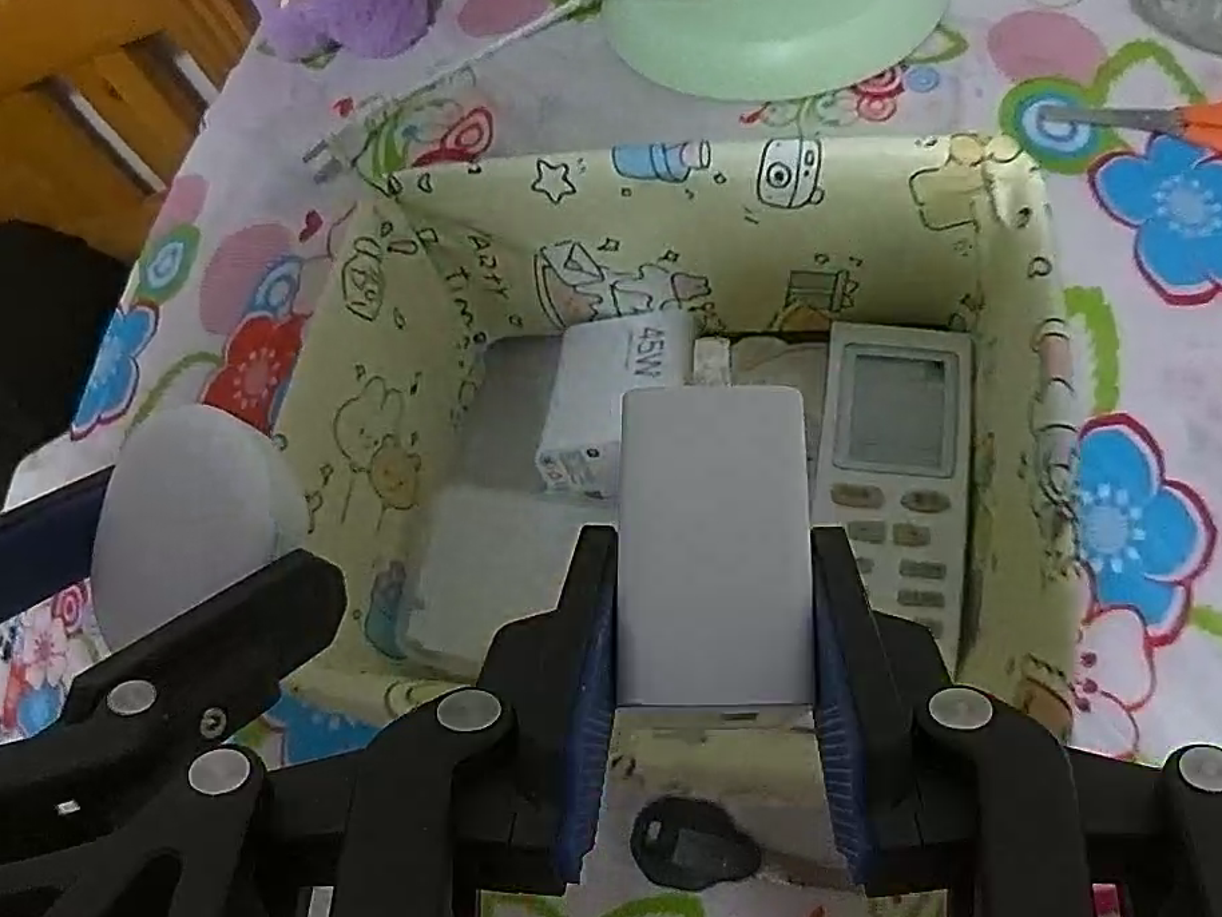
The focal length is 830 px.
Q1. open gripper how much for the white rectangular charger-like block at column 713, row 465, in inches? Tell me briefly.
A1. About 1.0 inches.

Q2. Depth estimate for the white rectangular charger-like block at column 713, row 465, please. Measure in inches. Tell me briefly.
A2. Estimated at 4.3 inches.

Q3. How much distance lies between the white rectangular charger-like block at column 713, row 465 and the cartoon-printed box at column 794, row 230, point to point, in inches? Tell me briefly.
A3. 5.1 inches

